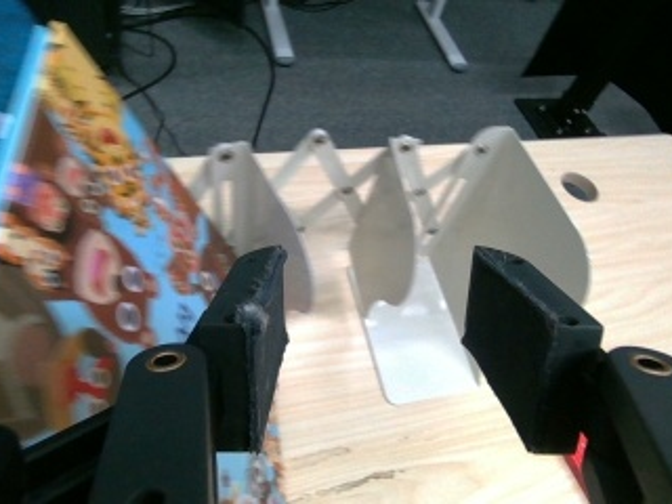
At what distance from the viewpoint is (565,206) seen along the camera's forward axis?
0.55m

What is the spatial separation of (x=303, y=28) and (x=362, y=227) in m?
1.76

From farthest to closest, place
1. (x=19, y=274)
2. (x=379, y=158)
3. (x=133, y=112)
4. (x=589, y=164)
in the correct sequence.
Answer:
(x=133, y=112) > (x=589, y=164) > (x=379, y=158) > (x=19, y=274)

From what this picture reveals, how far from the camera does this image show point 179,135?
1396mm

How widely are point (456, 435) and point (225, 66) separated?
157.3cm

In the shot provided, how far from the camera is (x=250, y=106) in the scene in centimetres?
153.0

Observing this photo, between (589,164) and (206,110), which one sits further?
(206,110)

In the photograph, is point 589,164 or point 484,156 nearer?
point 484,156

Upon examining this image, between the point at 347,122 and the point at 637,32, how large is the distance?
982mm

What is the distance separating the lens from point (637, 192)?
1.927 ft

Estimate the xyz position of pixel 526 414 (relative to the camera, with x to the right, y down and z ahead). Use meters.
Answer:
(0.033, 0.028, 0.078)

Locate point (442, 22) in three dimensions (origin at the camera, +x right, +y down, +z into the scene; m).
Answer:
(0.495, -1.072, 2.114)

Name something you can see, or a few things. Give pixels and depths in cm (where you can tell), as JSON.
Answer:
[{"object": "rack", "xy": [418, 211]}, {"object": "book", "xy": [51, 242], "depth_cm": 15.0}]

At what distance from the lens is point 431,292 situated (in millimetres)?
436

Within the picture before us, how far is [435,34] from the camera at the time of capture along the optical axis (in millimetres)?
1986

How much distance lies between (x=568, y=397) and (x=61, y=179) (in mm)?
171

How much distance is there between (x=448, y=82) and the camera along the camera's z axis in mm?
1836

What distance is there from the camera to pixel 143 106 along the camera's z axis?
4.722 feet
